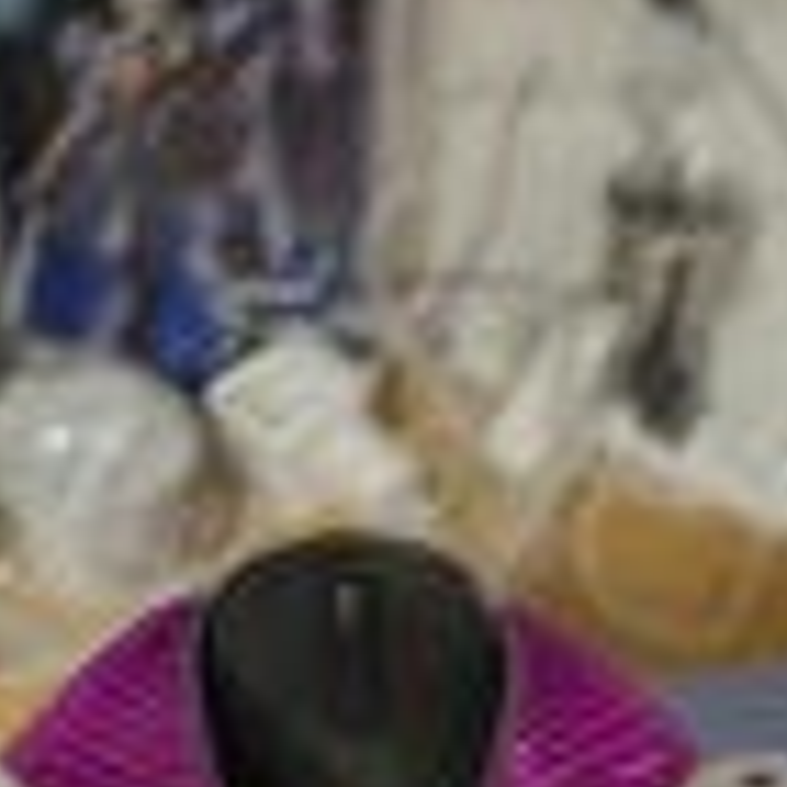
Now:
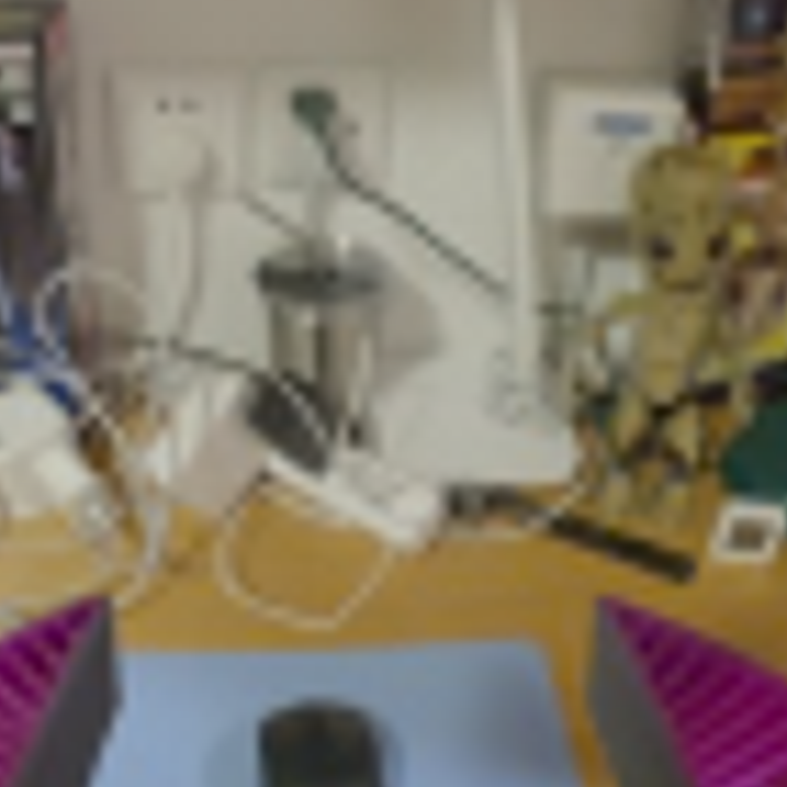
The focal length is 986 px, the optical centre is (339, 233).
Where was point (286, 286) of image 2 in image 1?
[643, 212]
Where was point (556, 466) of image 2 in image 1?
out of view
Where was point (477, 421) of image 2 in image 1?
out of view
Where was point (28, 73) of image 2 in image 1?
out of view
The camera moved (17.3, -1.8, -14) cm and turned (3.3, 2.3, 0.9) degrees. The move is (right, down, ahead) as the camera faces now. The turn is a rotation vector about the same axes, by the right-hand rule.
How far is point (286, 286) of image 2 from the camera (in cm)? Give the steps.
In image 1: (643, 212)
Lens distortion: too large to triangulate
Depth by eye ≈ 64.6 cm
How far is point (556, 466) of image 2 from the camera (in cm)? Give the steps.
In image 1: out of view, so can't triangulate
Depth by eye ≈ 66.3 cm
